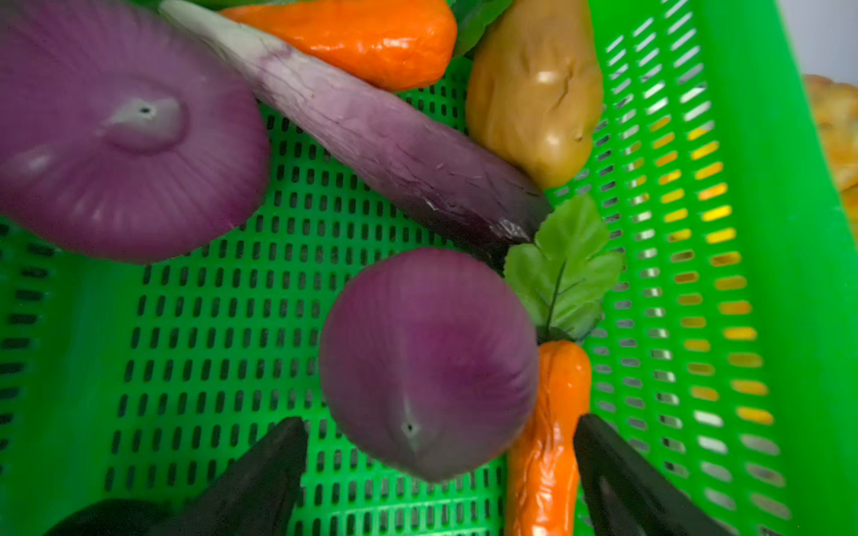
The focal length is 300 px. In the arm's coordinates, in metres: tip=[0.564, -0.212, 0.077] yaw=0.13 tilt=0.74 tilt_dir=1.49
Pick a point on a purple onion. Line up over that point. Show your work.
Purple onion: pixel (428, 362)
Spot straight below the gripper: (431, 438)
Gap right in the image ≈ -0.004 m
Gap up in the image ≈ 0.022 m
Image right, in the arm's axes = (cos(yaw), sin(yaw)) = (cos(0.13), sin(0.13)) = (0.992, 0.130)
Image up, in the arm's axes = (-sin(yaw), cos(yaw)) = (-0.130, 0.992)
Move = gap right * image right + gap up * image up = -0.004 * (0.992, 0.130) + 0.022 * (-0.130, 0.992) = (-0.007, 0.021) m
Goal = tip + move = (0.564, -0.212) + (-0.007, 0.021) = (0.557, -0.191) m
Distance to move = sqrt((-0.007)^2 + 0.021^2) = 0.022 m
Already lined up (within 0.02 m)? 0.022 >= 0.02, so no
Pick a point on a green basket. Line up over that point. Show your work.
Green basket: pixel (789, 278)
Spot straight below the gripper: (431, 438)
Gap right in the image ≈ 0.090 m
Gap up in the image ≈ 0.041 m
Image right, in the arm's axes = (cos(yaw), sin(yaw)) = (cos(0.13), sin(0.13)) = (0.992, 0.130)
Image up, in the arm's axes = (-sin(yaw), cos(yaw)) = (-0.130, 0.992)
Move = gap right * image right + gap up * image up = 0.090 * (0.992, 0.130) + 0.041 * (-0.130, 0.992) = (0.084, 0.052) m
Goal = tip + move = (0.564, -0.212) + (0.084, 0.052) = (0.648, -0.160) m
Distance to move = sqrt(0.084^2 + 0.052^2) = 0.099 m
Already lined up (within 0.02 m)? 0.099 >= 0.02, so no
